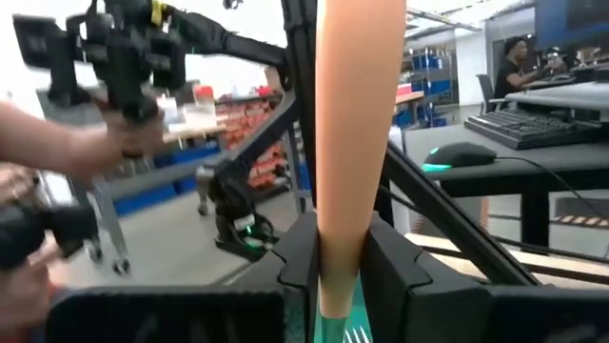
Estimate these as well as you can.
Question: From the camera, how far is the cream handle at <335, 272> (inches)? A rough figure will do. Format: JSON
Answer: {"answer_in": 4}

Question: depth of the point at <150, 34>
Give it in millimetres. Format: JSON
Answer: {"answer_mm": 363}

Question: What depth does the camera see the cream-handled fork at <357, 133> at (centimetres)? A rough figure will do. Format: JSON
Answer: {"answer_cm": 7}

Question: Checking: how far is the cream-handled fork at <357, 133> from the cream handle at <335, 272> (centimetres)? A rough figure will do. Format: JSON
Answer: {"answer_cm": 5}

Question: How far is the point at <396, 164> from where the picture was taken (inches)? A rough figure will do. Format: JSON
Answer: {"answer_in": 11}

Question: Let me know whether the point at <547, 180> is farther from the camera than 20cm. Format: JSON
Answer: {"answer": true}

